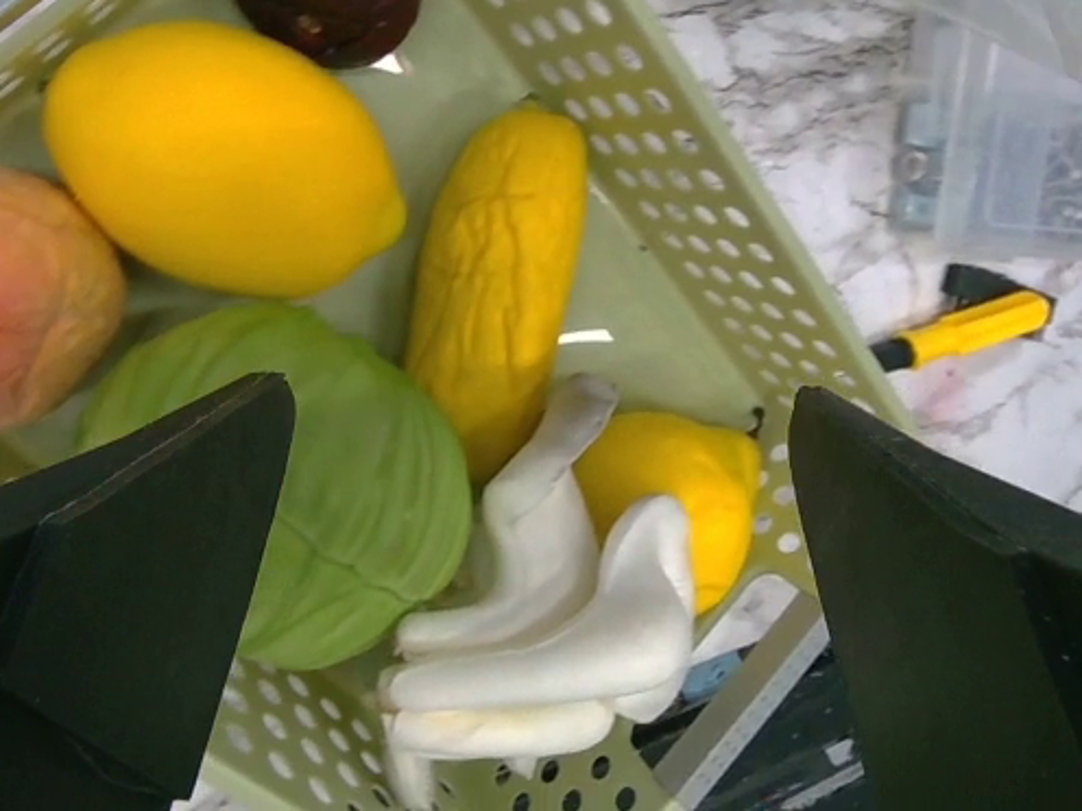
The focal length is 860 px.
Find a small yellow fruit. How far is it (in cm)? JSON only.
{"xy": [694, 489], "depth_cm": 27.6}
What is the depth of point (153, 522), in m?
0.101
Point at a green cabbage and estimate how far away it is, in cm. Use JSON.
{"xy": [334, 476], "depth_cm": 19.2}
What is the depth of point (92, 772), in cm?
8.9
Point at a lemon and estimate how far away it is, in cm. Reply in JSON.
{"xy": [214, 155], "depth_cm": 19.9}
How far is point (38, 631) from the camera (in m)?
0.079
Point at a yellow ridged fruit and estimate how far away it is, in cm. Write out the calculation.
Location: (498, 269)
Edge pixels: (417, 273), (568, 307)
Size in pixels = sqrt((568 - 417)^2 + (307 - 273)^2) = 155 px
Real size: about 4.8 cm
Depth = focal length * real size / size in pixels = 860 * 4.8 / 155 = 26.6 cm
